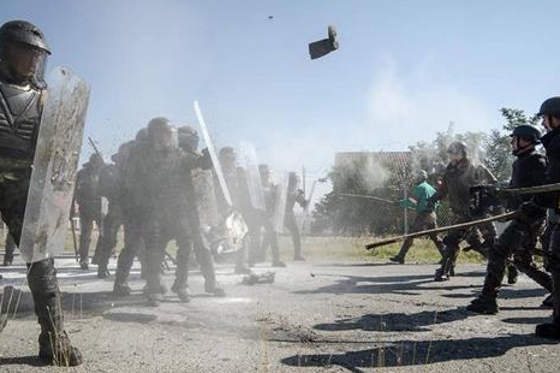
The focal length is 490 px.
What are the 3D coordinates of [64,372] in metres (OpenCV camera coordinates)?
(-1.28, 1.10, 2.83)

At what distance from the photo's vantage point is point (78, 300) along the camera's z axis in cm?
552

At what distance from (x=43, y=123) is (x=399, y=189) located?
68.4 feet

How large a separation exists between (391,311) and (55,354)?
3.41 meters

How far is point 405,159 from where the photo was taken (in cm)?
2918

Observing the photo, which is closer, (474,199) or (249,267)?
(474,199)

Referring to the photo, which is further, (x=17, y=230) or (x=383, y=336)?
(x=383, y=336)

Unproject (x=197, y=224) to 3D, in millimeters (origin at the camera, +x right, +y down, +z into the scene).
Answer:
(-1029, 475, 6039)

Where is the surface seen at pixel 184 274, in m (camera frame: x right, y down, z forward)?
(-1.14, 1.06, 5.76)

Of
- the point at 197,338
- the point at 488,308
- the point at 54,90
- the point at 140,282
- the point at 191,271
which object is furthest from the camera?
the point at 191,271

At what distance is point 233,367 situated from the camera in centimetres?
297

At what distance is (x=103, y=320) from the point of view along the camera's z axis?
4413mm

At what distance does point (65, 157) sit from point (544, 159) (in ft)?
15.3

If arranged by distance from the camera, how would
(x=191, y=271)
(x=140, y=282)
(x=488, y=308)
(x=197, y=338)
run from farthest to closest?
(x=191, y=271)
(x=140, y=282)
(x=488, y=308)
(x=197, y=338)

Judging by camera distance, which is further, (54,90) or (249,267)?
(249,267)

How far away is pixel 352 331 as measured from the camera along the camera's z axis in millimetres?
4161

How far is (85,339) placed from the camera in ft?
12.1

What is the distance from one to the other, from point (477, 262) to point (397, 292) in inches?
214

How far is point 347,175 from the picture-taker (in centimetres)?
2694

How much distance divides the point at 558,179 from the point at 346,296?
2.99 meters

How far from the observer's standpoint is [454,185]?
7738mm

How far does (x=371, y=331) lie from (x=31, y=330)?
285 centimetres

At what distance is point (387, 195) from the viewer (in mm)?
23541
